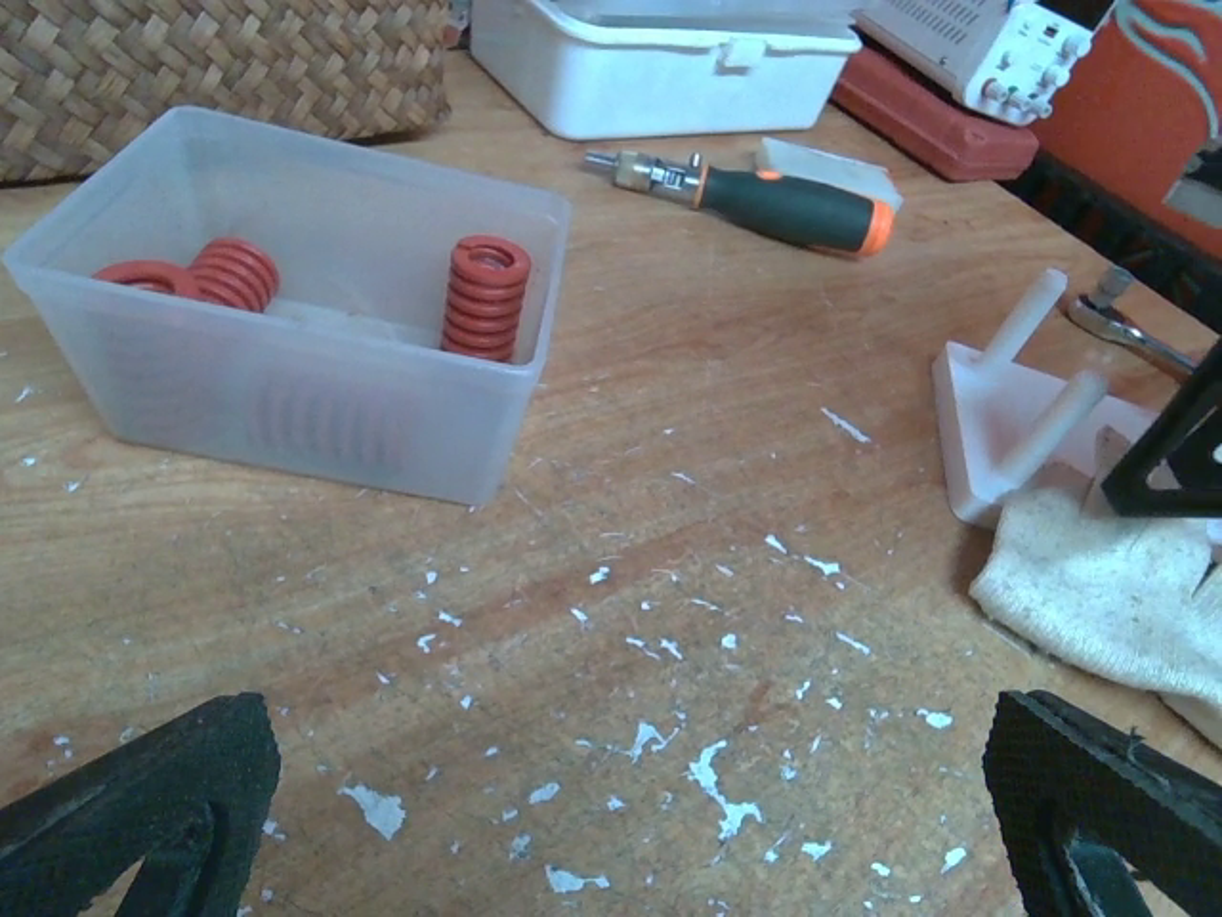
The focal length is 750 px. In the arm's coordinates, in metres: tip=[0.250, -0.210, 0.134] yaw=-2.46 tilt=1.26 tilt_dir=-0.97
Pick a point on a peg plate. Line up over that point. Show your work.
Peg plate: pixel (984, 449)
Going straight down, the gripper lands: below the image
Offset right in the image ≈ 0.188 m
Offset up in the image ≈ 0.204 m
Image right, in the arm's axes = (cos(yaw), sin(yaw)) = (cos(-2.46), sin(-2.46)) = (-0.777, -0.630)
Image up, in the arm's axes = (-sin(yaw), cos(yaw)) = (0.630, -0.777)
Move = offset right × image right + offset up × image up = 0.188 × (-0.777, -0.630) + 0.204 × (0.630, -0.777) = (-0.018, -0.277) m
Target = tip + move = (0.250, -0.210) + (-0.018, -0.277) = (0.232, -0.487) m
Length of the move = √((-0.018)² + (-0.277)²) = 0.278 m
Already lined up (within 0.02 m)? 0.278 ≥ 0.02, so no
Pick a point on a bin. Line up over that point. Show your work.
Bin: pixel (289, 409)
Going straight down, the gripper lands: below the image
Offset right in the image ≈ -0.089 m
Offset up in the image ≈ 0.130 m
Image right, in the arm's axes = (cos(yaw), sin(yaw)) = (cos(-2.46), sin(-2.46)) = (-0.777, -0.630)
Image up, in the arm's axes = (-sin(yaw), cos(yaw)) = (0.630, -0.777)
Move = offset right × image right + offset up × image up = -0.089 × (-0.777, -0.630) + 0.130 × (0.630, -0.777) = (0.151, -0.045) m
Target = tip + move = (0.250, -0.210) + (0.151, -0.045) = (0.401, -0.255) m
Length of the move = √(0.151² + (-0.045)²) = 0.158 m
Already lined up (within 0.02 m)? 0.158 ≥ 0.02, so no
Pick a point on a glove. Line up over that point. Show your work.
Glove: pixel (1098, 583)
Going straight down, the gripper lands: below the image
Offset right in the image ≈ 0.212 m
Offset up in the image ≈ 0.132 m
Image right, in the arm's axes = (cos(yaw), sin(yaw)) = (cos(-2.46), sin(-2.46)) = (-0.777, -0.630)
Image up, in the arm's axes = (-sin(yaw), cos(yaw)) = (0.630, -0.777)
Move = offset right × image right + offset up × image up = 0.212 × (-0.777, -0.630) + 0.132 × (0.630, -0.777) = (-0.082, -0.236) m
Target = tip + move = (0.250, -0.210) + (-0.082, -0.236) = (0.168, -0.446) m
Length of the move = √((-0.082)² + (-0.236)²) = 0.250 m
Already lined up (within 0.02 m)? 0.250 ≥ 0.02, so no
